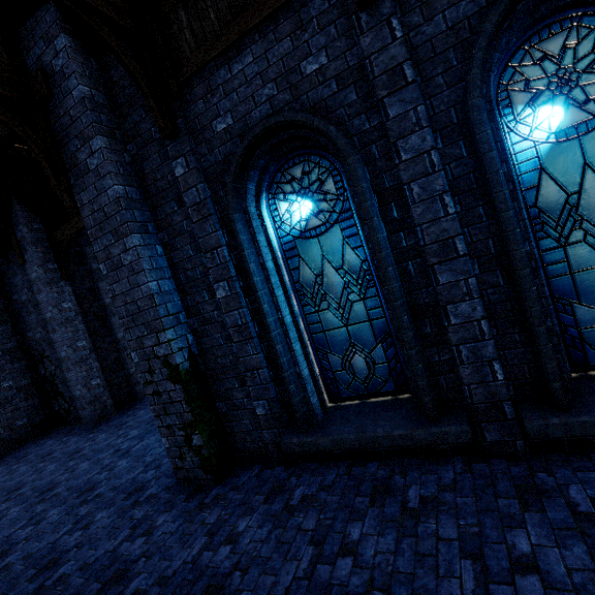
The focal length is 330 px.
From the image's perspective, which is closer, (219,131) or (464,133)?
(464,133)

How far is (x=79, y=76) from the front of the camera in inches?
191

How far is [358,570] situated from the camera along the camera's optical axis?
10.1ft

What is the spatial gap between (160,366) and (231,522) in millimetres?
2467

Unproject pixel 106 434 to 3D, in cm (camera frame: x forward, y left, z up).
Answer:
(994, 588, -421)

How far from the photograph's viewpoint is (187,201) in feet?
16.3

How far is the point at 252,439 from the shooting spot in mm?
5423

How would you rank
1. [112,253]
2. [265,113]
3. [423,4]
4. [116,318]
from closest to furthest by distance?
[423,4] < [265,113] < [112,253] < [116,318]

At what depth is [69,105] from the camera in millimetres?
4972

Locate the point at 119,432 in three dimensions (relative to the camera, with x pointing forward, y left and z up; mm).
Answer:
(9747, 5386, -4060)

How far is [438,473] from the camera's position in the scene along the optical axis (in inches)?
158

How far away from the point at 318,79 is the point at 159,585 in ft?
20.0

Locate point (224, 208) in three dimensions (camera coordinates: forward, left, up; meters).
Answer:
(4.83, 1.08, 1.31)

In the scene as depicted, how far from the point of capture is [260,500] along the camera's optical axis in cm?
452

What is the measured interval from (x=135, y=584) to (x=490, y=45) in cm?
677

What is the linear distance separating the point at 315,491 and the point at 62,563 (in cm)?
369

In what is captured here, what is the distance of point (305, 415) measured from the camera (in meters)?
4.73

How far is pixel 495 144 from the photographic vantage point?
3432mm

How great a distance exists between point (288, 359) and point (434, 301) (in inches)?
81.7

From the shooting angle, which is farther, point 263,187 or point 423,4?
point 263,187

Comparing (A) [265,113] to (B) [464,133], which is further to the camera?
(A) [265,113]

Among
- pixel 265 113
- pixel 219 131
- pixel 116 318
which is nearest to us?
pixel 265 113

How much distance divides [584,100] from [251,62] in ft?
12.3
